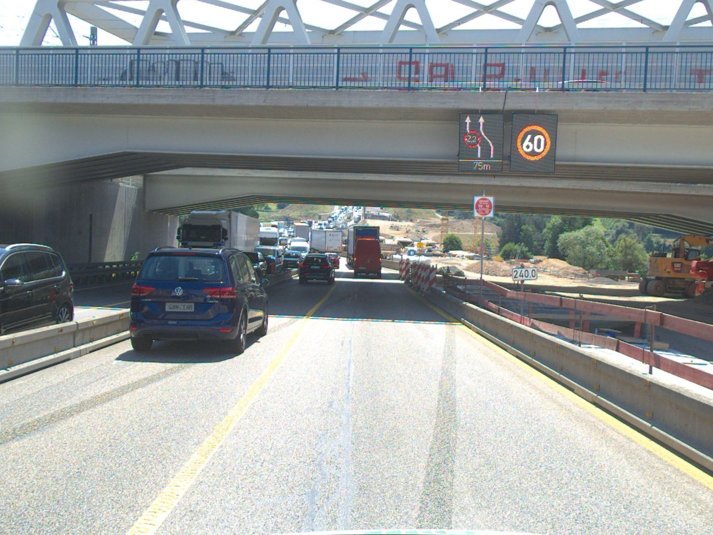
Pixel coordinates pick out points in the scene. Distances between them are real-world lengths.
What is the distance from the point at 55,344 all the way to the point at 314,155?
15.3m

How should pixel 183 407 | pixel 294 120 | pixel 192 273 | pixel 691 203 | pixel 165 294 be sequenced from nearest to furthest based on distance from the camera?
pixel 183 407 < pixel 165 294 < pixel 192 273 < pixel 294 120 < pixel 691 203

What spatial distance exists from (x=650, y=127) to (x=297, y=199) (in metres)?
40.7

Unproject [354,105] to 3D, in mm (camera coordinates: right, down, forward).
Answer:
(-72, -4831, 22505)

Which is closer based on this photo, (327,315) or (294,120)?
(327,315)

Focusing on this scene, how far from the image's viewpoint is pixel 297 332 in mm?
15176

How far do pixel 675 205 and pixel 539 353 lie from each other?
142ft

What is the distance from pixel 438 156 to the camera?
23.5 meters

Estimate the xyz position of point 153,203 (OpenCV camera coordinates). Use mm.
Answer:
(-16453, -4922, 59006)

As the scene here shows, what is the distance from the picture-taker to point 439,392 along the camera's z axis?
8614 mm

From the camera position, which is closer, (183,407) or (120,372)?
(183,407)

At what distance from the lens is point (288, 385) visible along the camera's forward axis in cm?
904

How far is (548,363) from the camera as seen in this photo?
10.3 m

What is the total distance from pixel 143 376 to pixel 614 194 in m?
46.5

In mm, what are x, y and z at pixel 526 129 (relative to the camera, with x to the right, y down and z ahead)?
(5056, -3920, 21202)

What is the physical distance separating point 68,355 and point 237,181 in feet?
156

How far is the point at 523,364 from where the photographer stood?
36.8 feet

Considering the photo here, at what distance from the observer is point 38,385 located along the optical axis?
8.58 m

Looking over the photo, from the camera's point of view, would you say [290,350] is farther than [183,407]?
Yes

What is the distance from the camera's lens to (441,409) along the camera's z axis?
25.0 feet

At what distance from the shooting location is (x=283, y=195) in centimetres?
5603

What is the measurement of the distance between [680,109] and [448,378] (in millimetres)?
14434

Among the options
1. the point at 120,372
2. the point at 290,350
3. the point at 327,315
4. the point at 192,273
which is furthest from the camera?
the point at 327,315
